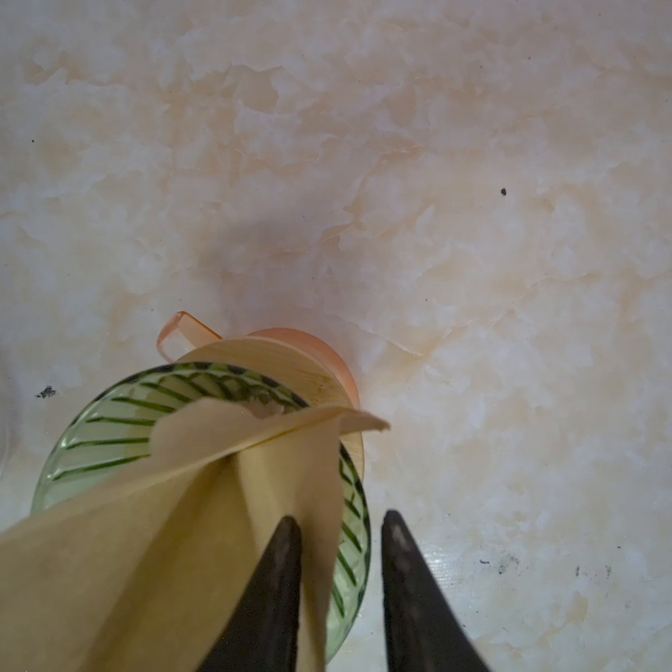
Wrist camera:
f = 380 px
How far away along the pointing direction is the green dripper at (94,424) from the gripper fingertips? Use a full sentence.
Ignoring sideways offset, the green dripper at (94,424) is ahead of the fingertips along the tool axis by 20mm.
What side-to-side motion aligns the claw with the green dripper at (94,424)? Use a full sentence.
In the left-right direction, the green dripper at (94,424) is displaced from the claw by 66mm left.
